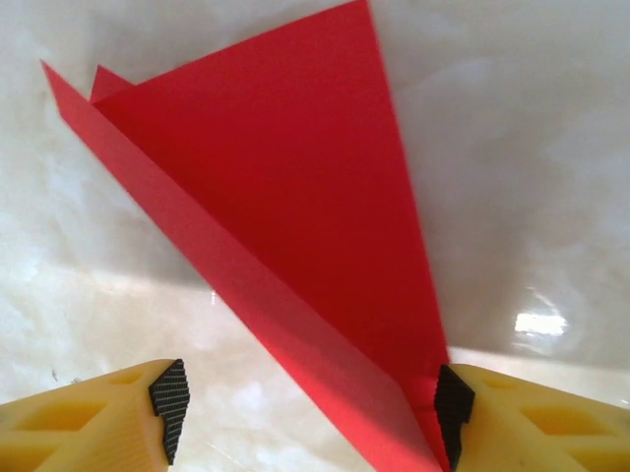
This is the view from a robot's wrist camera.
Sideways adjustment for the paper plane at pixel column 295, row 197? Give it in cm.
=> Left 0.4 centimetres
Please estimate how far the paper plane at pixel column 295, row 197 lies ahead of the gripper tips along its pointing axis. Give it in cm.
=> About 2.4 centimetres
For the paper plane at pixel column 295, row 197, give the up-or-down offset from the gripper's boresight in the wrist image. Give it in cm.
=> Up 3.8 centimetres
